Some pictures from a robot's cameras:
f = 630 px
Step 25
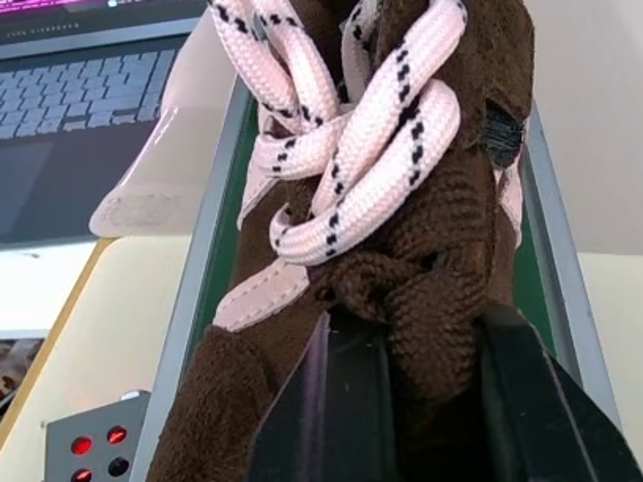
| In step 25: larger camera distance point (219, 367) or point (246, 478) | point (219, 367) |
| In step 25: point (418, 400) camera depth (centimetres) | 7.0 |
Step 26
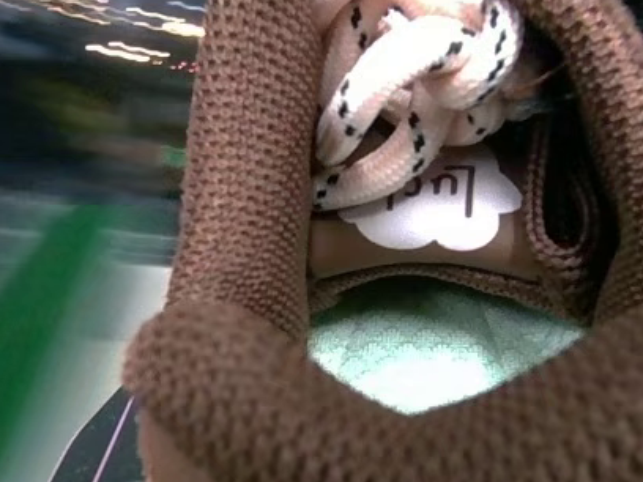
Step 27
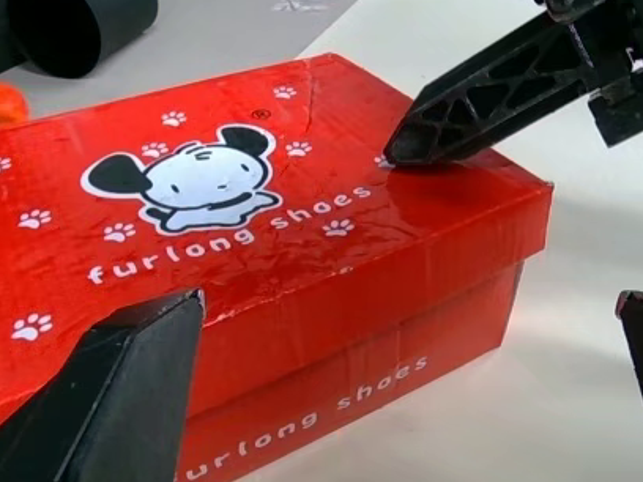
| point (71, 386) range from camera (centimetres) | 6.9 |
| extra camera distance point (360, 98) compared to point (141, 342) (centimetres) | 19.3 |
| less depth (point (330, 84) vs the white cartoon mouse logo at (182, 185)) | white cartoon mouse logo at (182, 185) |
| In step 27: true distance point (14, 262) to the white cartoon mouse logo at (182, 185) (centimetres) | 5.9 |
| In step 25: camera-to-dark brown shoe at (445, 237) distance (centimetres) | 7.5 |
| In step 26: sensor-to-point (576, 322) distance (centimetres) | 7.8 |
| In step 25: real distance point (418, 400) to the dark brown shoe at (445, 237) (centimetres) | 2.0 |
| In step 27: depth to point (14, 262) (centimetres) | 18.8 |
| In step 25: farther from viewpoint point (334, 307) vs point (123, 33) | point (123, 33) |
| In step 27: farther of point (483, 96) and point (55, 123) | point (55, 123) |
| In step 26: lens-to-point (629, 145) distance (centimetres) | 6.0 |
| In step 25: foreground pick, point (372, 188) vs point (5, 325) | point (372, 188) |
